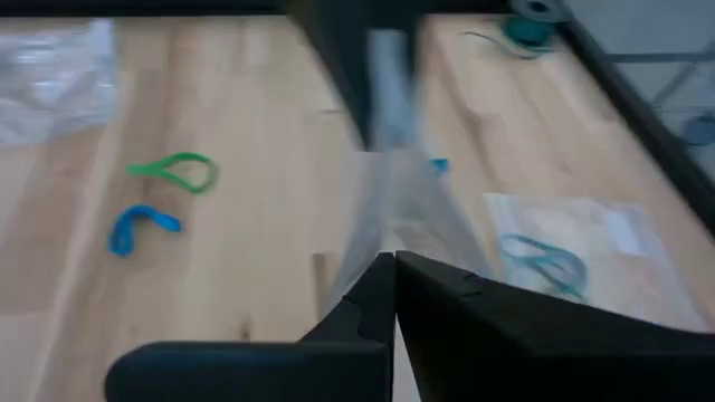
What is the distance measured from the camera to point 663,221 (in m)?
0.33

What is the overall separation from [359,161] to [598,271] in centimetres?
22.2

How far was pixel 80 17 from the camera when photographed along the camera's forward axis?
0.41 m

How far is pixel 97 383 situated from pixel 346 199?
21.0 cm

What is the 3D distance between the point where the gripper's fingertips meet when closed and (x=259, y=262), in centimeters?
18.7

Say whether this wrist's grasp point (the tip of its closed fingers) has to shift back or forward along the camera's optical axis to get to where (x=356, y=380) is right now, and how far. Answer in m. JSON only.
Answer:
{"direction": "back", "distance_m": 0.073}

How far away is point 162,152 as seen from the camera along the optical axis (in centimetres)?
31.9

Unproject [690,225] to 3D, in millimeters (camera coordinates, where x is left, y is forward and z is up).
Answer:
(-307, 331, -20)

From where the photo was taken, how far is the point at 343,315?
0.07 m

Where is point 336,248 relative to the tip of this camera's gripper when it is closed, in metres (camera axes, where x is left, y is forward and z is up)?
(0.028, 0.176, -0.017)

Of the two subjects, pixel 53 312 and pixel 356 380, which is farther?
pixel 53 312

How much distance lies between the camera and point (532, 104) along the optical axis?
15.83 inches

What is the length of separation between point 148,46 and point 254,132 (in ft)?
0.58

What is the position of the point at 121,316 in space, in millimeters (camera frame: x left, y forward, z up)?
(162, 244, -77)

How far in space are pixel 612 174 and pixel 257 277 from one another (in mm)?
349

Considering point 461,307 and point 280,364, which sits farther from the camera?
point 461,307

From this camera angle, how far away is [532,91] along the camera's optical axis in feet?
1.36

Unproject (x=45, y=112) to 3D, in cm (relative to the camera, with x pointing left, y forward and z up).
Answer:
(28.9, 32.9, 8.4)

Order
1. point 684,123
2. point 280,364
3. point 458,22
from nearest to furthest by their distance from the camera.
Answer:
point 280,364 → point 458,22 → point 684,123

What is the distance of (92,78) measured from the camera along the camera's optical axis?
356 mm

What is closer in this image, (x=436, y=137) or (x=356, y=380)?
(x=356, y=380)

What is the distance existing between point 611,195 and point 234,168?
0.35m

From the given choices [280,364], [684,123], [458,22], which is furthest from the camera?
[684,123]

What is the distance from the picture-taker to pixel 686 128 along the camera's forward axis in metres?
1.40

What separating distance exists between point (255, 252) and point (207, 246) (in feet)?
0.12

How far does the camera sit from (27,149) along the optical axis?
1.008 feet

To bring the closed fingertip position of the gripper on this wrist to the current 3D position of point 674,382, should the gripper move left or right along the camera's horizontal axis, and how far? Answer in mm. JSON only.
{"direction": "right", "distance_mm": 19}
